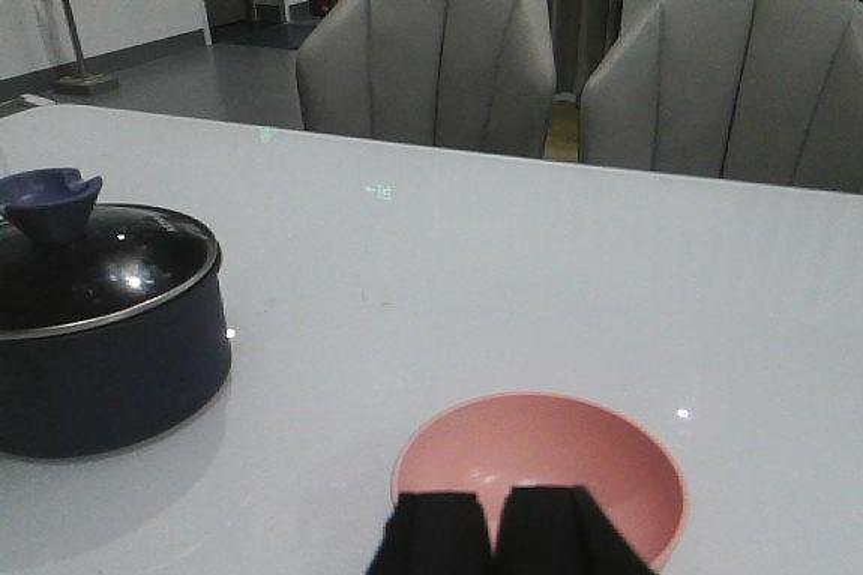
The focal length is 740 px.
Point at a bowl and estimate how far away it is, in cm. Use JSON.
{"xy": [491, 443], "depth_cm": 39.7}
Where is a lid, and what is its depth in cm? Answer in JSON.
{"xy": [138, 255], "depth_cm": 44.3}
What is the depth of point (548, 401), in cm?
40.1
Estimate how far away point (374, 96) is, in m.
1.366
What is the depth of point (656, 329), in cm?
56.7
